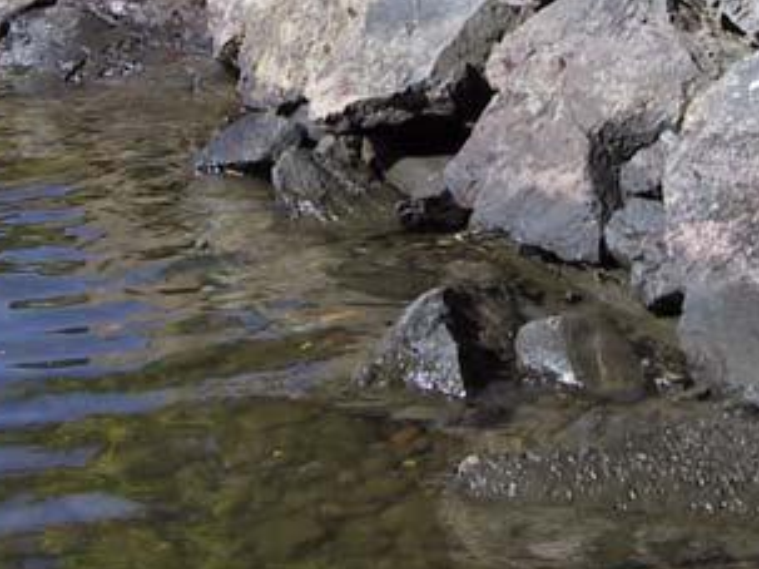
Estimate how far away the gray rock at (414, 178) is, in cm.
634.8
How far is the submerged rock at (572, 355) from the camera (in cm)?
464.1
